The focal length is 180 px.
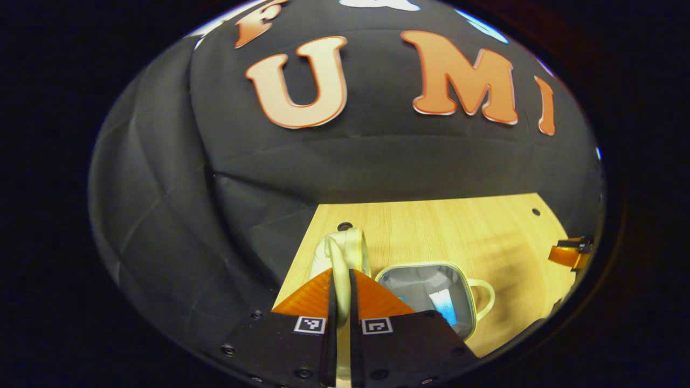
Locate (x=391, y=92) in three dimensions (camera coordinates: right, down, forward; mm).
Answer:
(133, -334, 391)

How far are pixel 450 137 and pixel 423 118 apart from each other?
0.10m

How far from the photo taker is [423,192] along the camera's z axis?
1.901 ft

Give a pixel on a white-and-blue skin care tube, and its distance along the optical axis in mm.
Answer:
[443, 306], 276 mm

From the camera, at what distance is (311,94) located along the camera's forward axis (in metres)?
0.41

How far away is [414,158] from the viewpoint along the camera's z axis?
507 millimetres

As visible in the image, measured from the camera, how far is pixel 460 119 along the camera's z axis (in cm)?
34.9

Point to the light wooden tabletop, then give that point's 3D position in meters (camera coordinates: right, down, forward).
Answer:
(458, 231), at (0.384, 0.132, 0.476)

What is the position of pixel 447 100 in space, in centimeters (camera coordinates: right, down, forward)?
(27.9, -29.6, 33.1)

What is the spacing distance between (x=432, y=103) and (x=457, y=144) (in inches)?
6.17

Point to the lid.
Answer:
[340, 253]

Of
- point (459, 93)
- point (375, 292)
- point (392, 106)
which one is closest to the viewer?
point (375, 292)

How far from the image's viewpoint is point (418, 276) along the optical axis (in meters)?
0.36

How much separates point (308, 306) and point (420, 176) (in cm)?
56.1

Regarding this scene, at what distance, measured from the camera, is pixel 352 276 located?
0.13m

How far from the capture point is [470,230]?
46.2 centimetres

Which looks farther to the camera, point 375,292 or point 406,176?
point 406,176

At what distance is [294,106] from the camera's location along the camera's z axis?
0.43 meters

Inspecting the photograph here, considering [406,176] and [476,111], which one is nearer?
[476,111]

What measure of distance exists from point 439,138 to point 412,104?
5.42 inches
